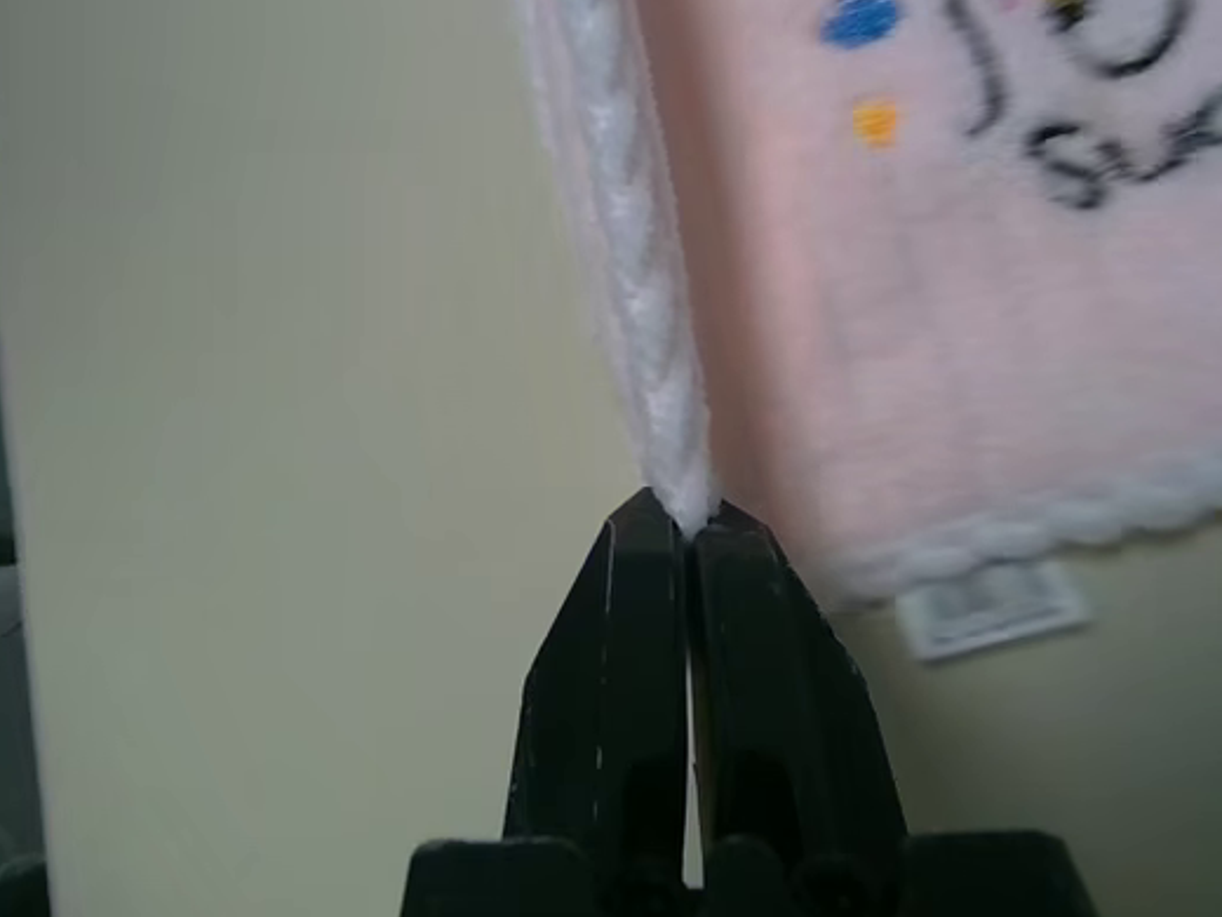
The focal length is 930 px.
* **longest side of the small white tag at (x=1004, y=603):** 1 in.
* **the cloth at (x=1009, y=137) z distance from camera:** 5 in.
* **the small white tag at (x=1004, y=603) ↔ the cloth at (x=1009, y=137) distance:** 3 in.
